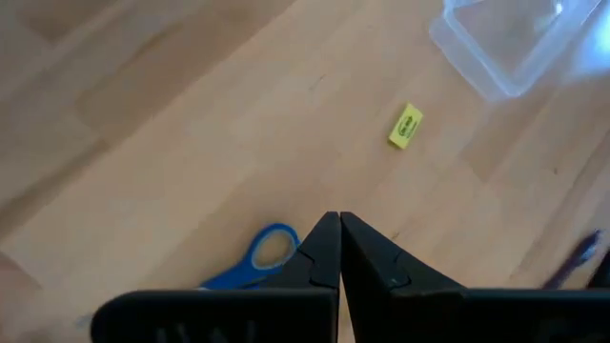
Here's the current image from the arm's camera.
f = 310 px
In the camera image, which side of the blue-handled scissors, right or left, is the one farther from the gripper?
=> left
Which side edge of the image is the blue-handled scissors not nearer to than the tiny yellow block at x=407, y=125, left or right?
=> right
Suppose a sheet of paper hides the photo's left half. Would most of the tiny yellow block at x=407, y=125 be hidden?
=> no
